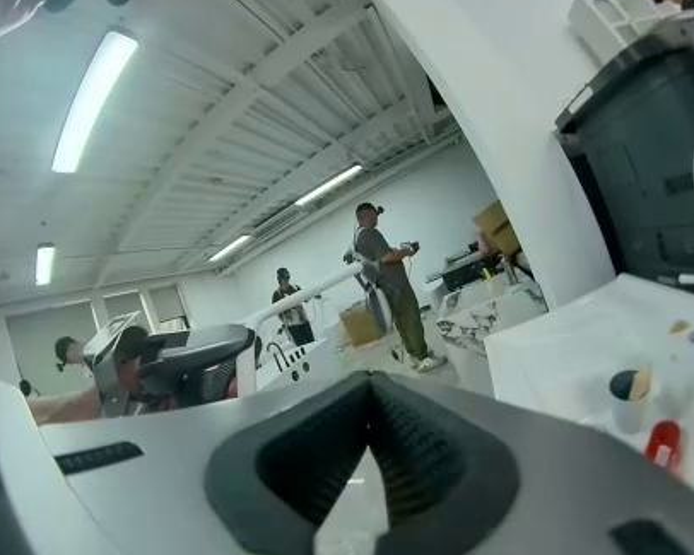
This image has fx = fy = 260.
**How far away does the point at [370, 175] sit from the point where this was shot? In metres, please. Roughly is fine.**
About 4.1 m

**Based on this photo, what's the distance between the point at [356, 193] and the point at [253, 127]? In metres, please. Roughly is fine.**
About 2.2 m

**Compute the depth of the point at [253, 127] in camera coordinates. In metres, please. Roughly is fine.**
About 2.3 m

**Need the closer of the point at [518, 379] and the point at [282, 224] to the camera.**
The point at [518, 379]

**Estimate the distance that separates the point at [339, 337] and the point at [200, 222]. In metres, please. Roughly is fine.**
About 3.1 m

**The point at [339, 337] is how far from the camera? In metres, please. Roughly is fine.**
About 4.6 m

